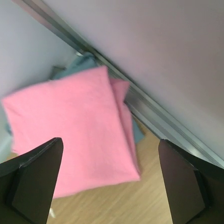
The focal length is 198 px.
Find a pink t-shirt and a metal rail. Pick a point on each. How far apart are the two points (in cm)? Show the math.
Pink t-shirt: at (71, 128), depth ≈ 37.1 cm
Metal rail: at (152, 108), depth ≈ 39.2 cm
Difference across the image ≈ 16.0 cm
Depth difference = 39.2 − 37.1 = 2.1 cm
Distance = √(difference across the image² + depth difference²) = √(16.0² + 2.1²) = 16.1 cm
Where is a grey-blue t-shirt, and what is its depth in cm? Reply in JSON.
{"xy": [82, 63], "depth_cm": 40.1}
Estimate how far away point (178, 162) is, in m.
0.107
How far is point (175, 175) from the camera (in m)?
0.112
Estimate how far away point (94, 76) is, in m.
0.357
